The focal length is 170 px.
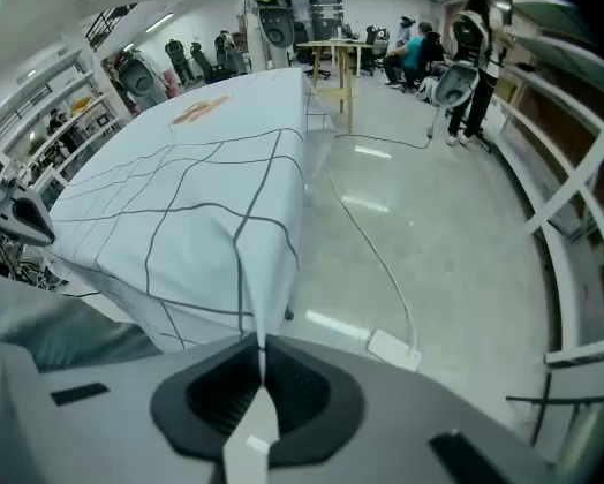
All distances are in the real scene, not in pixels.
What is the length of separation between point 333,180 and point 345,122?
910 millimetres

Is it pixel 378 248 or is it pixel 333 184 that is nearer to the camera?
pixel 378 248

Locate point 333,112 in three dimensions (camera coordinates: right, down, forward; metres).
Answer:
(0.390, -1.387, 1.669)

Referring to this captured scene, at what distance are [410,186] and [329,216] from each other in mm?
626

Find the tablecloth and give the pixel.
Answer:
[195,188]

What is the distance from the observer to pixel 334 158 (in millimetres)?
1202

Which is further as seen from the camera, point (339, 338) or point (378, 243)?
point (378, 243)

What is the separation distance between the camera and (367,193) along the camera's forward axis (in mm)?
1021

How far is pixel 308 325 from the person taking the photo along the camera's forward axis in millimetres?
664

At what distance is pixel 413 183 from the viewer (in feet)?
3.531

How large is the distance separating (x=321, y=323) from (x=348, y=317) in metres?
0.116

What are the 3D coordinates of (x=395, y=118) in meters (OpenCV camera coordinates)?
(1.070, -1.334, 1.637)

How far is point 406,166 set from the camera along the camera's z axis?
1.170 metres

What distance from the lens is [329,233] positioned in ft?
2.885

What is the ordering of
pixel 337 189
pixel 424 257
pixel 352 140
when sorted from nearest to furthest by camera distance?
pixel 424 257, pixel 337 189, pixel 352 140

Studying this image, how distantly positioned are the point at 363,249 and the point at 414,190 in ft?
1.965

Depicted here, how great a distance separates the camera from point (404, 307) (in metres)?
0.695

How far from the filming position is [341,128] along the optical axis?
57.30 inches
